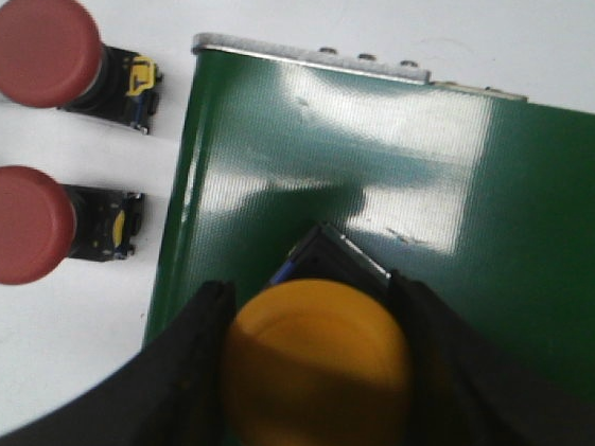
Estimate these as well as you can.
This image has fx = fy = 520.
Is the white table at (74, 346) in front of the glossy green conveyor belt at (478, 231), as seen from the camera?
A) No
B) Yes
A) No
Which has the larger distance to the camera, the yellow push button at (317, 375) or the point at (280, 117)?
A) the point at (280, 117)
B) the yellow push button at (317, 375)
A) the point at (280, 117)
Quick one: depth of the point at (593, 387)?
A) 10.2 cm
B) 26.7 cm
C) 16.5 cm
C) 16.5 cm
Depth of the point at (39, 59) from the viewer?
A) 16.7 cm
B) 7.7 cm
A) 16.7 cm
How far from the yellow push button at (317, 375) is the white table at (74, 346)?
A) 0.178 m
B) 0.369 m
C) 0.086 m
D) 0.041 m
A) 0.178 m
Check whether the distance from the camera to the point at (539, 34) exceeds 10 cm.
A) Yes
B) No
A) Yes
